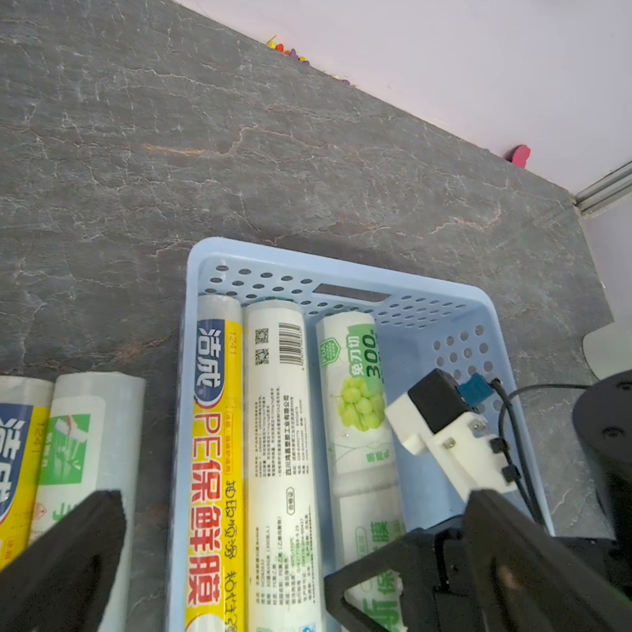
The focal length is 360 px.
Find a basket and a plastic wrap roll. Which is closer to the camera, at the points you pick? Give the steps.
Basket: pixel (439, 327), depth ≈ 34.8 cm
Plastic wrap roll: pixel (284, 545), depth ≈ 21.2 cm
Depths: 21.2 < 34.8
Closer to the camera: plastic wrap roll
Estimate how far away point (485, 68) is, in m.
0.496
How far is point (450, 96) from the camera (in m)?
0.529
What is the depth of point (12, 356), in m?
0.223
